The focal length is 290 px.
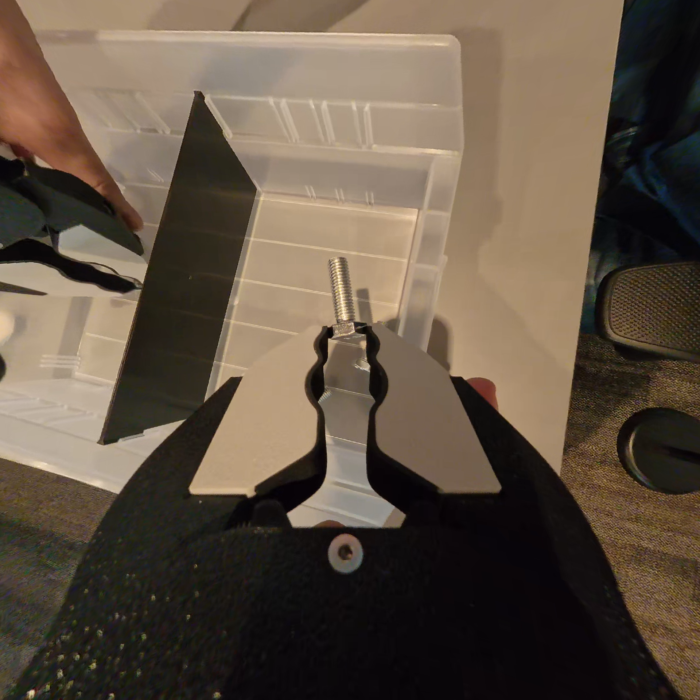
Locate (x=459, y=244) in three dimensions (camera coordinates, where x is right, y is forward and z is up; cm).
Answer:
(8.0, 21.4, 7.7)

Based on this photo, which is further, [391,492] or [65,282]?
[65,282]

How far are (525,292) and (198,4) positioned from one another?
387 mm

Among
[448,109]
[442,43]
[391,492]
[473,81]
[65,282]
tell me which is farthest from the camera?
[473,81]

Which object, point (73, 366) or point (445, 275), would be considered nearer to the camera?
point (445, 275)

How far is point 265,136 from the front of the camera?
0.606ft

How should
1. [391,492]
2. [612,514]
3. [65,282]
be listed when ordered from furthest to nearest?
1. [612,514]
2. [65,282]
3. [391,492]

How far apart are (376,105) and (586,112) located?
17.0 centimetres

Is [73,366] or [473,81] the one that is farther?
[73,366]

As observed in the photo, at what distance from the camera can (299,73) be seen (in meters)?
0.144

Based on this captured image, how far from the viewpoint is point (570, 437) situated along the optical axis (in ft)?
3.003

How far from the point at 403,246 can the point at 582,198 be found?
125 mm

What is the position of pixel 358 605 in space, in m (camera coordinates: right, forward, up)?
(0.001, 0.043, -0.037)

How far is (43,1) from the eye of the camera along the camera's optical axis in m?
0.300

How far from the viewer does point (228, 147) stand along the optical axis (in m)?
0.196

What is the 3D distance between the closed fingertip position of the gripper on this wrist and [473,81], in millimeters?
231

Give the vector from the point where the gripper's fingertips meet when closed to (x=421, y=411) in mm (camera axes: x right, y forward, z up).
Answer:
(21, -62, -27)

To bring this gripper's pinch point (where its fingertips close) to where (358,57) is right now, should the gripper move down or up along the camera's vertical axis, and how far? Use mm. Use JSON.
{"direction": "up", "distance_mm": 121}

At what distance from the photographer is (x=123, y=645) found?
40mm

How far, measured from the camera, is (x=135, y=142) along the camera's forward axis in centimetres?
21.5

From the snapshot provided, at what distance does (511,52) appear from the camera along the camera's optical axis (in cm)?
22.0

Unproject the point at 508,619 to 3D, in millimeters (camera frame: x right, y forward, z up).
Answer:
(23, 42, -39)

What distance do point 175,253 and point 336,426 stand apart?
5.96 inches

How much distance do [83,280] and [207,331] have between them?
0.087 metres

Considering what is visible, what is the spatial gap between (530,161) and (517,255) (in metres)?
0.070

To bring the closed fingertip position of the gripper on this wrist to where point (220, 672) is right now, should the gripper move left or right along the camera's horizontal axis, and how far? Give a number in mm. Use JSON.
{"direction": "left", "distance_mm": 16}

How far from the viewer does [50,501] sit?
117.3 cm
